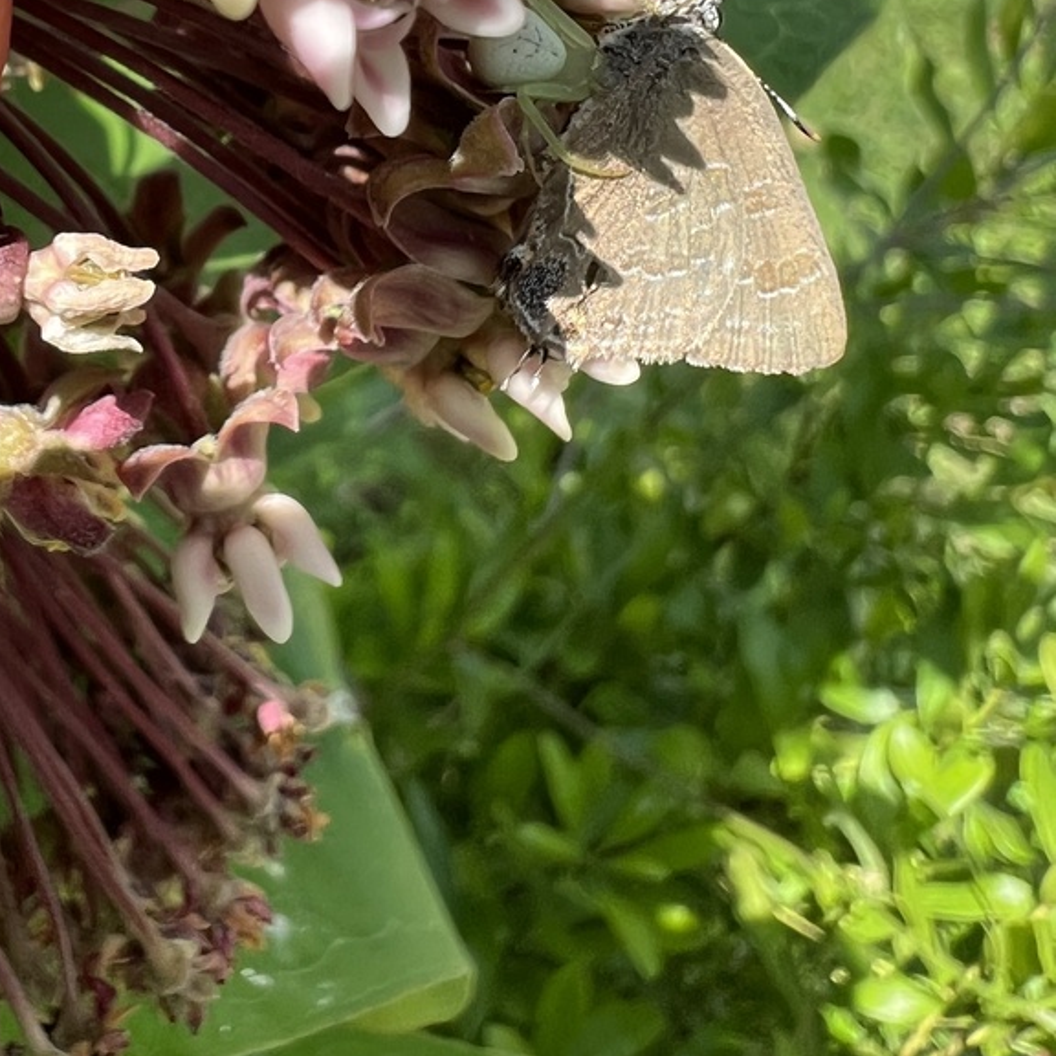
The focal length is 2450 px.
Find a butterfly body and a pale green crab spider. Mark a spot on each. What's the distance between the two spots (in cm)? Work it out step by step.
Butterfly body: pixel (675, 217), depth ≈ 10.1 cm
Pale green crab spider: pixel (543, 61), depth ≈ 9.4 cm
Offset in the image plane ≈ 0.8 cm
Depth offset = 10.1 − 9.4 = 0.7 cm
Straight-line distance = √(offset in the image plane² + depth offset²) = √(0.8² + 0.7²) = 1.1 cm
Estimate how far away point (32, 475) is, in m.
0.099
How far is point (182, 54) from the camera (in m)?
0.105
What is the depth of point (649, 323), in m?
0.101
